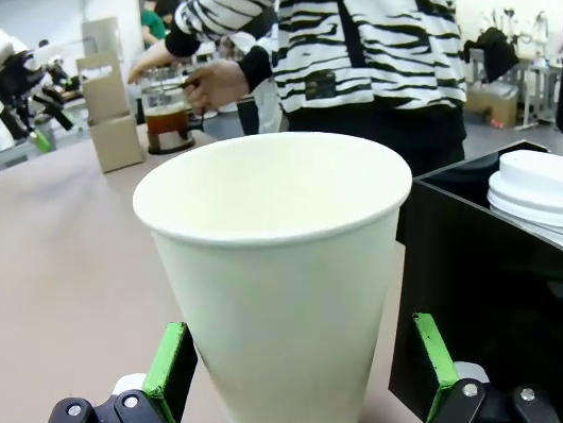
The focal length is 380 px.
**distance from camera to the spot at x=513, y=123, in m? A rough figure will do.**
~4.01 meters

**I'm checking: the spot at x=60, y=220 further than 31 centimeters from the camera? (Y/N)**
Y

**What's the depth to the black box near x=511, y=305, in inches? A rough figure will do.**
~5 inches

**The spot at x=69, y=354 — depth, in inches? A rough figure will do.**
~11 inches

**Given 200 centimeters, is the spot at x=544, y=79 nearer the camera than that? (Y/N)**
N

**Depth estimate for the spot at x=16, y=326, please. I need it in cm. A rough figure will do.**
~30 centimeters

